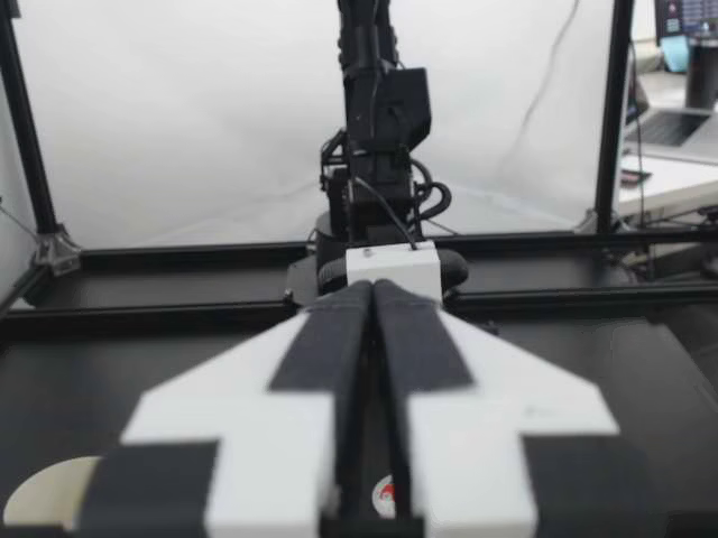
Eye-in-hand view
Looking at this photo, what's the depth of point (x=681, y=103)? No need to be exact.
142 centimeters
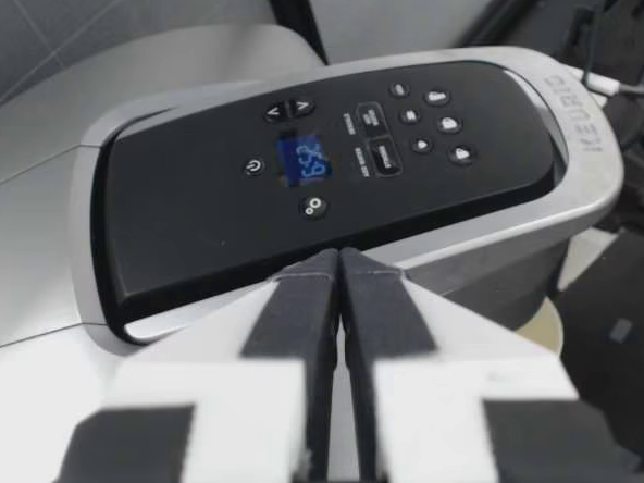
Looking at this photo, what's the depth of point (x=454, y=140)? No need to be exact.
26 centimeters
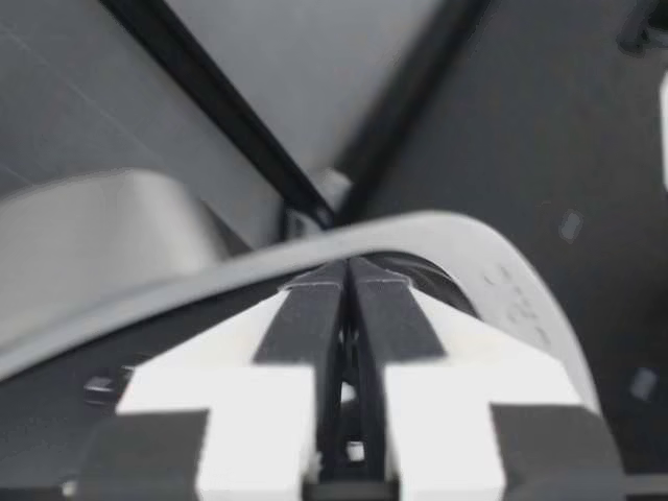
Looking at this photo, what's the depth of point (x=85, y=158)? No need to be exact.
35 centimeters
